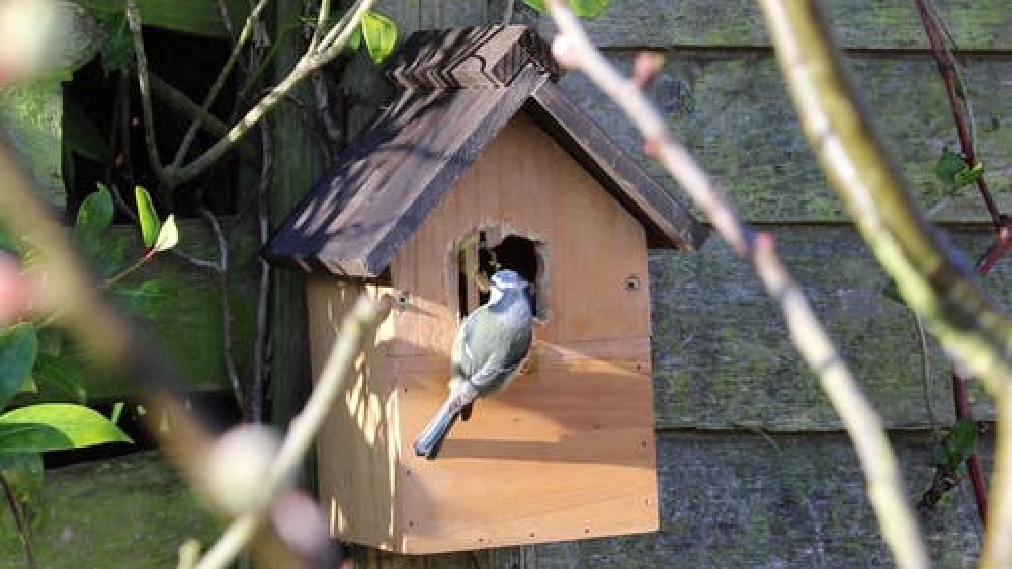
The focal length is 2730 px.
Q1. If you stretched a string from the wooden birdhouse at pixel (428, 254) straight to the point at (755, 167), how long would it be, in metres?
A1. They're about 0.37 metres apart.

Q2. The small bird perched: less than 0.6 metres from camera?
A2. Nope.

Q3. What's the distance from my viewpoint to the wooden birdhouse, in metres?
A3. The wooden birdhouse sits about 1.48 metres away.

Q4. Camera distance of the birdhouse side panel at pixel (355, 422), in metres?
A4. I'd estimate 1.53 metres.

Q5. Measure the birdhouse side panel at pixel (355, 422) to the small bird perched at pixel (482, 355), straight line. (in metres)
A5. The distance is about 0.12 metres.

